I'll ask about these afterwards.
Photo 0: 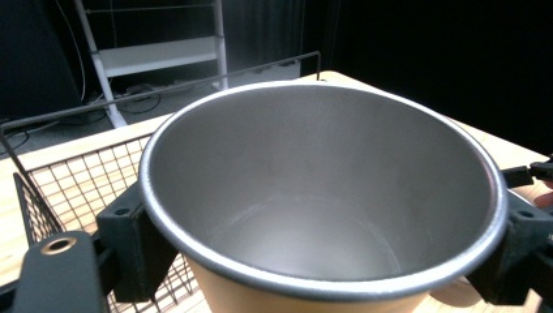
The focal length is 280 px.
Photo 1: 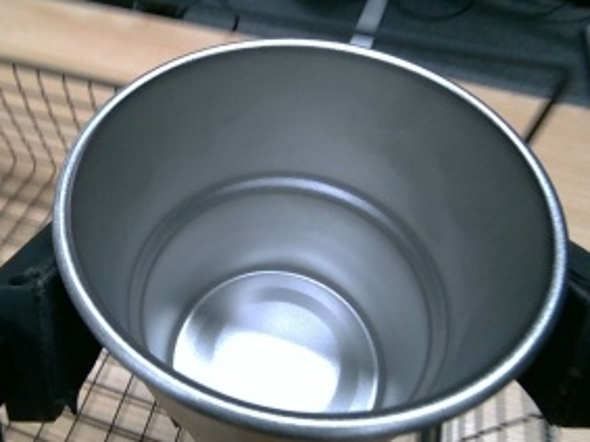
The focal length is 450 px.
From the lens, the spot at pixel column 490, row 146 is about 0.08 m away.
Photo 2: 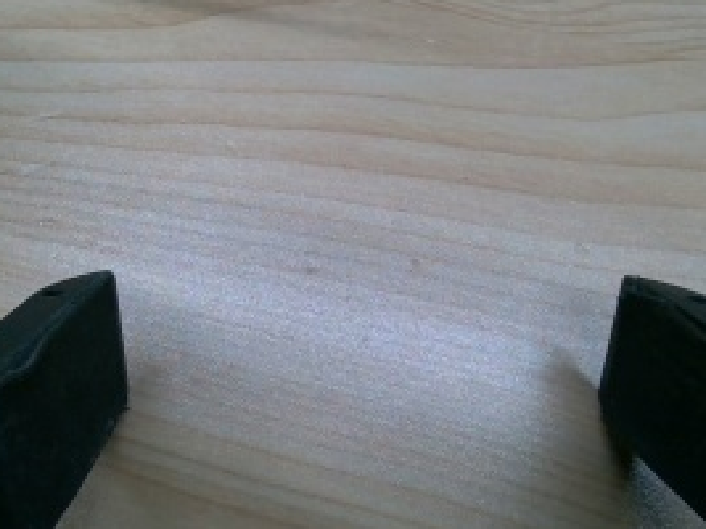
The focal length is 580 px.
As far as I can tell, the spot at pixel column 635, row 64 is 0.14 m from the camera.
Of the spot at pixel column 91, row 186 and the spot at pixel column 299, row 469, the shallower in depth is the spot at pixel column 299, row 469.
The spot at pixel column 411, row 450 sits 0.10 m from the camera.
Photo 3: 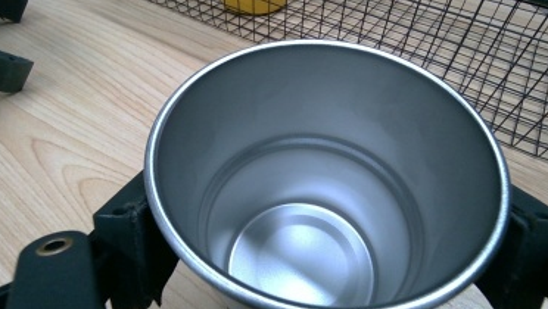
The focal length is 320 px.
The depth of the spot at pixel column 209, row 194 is 0.10 m.
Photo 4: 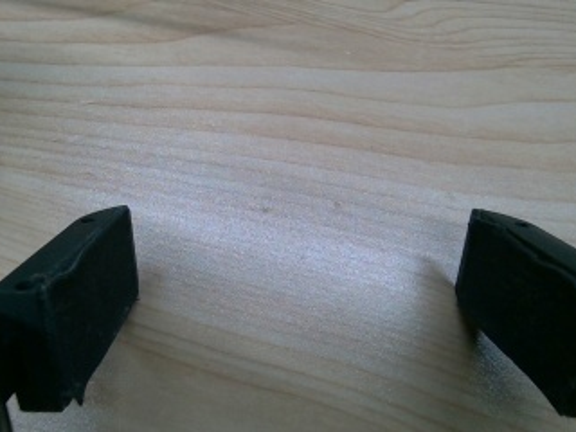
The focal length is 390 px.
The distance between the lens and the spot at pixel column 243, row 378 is 0.09 m.
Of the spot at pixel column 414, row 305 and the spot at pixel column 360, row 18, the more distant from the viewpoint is the spot at pixel column 360, row 18.
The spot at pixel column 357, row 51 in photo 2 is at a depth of 0.14 m.
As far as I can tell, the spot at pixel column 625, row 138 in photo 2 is 0.13 m from the camera.
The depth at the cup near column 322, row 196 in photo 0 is 0.14 m.
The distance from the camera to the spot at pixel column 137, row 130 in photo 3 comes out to 0.19 m.
